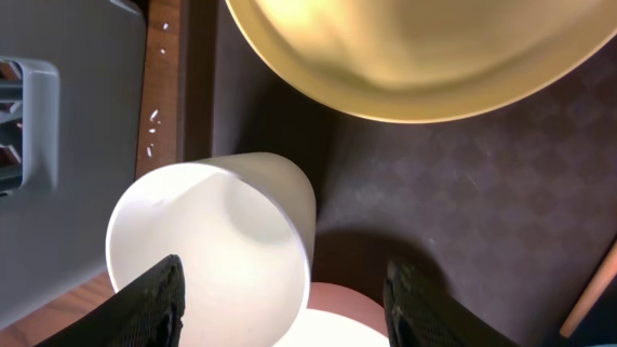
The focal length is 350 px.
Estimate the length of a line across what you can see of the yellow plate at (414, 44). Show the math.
Physical span: about 14.3 cm
Opposite edges: (250, 44), (603, 44)
Span in pixels = 603 - 250 = 353 px
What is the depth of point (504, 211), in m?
0.17
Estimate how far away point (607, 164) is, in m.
0.16
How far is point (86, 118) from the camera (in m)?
0.18
